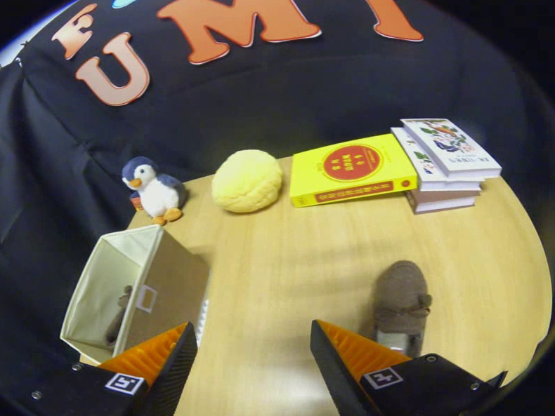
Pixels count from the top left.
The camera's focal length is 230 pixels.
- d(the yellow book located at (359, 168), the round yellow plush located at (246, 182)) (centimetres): 23.3
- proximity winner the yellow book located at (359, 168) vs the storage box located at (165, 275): storage box
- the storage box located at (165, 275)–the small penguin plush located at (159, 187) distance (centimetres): 34.2
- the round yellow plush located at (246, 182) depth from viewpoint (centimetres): 45.3
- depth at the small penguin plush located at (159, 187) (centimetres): 57.1
